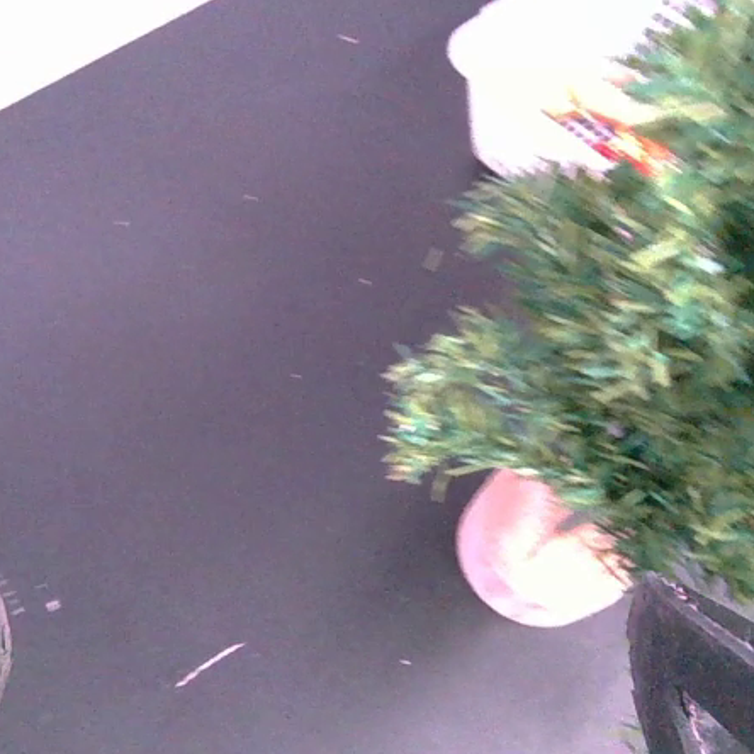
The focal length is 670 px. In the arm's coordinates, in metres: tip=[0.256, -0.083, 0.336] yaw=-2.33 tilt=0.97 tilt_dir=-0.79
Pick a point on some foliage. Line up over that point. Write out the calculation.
Foliage: at (642, 260)
Going straight down, the gripper lands at: (303, 726)
Offset right in the picture ≈ 0.077 m
Offset up in the picture ≈ 0.086 m
Picture right, in the arm's axes = (cos(yaw), sin(yaw)) = (cos(-2.33), sin(-2.33)) = (-0.688, -0.725)
Picture up, in the arm's axes = (-sin(yaw), cos(yaw)) = (0.725, -0.688)
Move = offset right * picture right + offset up * picture up = 0.077 * (-0.688, -0.725) + 0.086 * (0.725, -0.688) = (0.009, -0.115) m
New position = tip + move = (0.256, -0.083) + (0.009, -0.115) = (0.265, -0.198) m
Distance to move = sqrt(0.009^2 + (-0.115)^2) = 0.115 m
Lined up before moving (within 0.02 m)? 0.115 >= 0.02, so no
